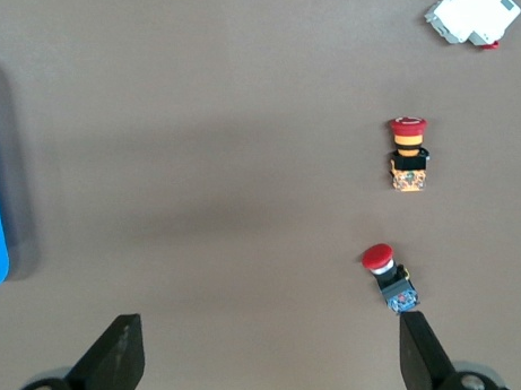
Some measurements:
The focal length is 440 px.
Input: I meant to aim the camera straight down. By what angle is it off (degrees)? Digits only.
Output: 18
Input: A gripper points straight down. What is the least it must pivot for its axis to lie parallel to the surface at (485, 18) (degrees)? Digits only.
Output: 89
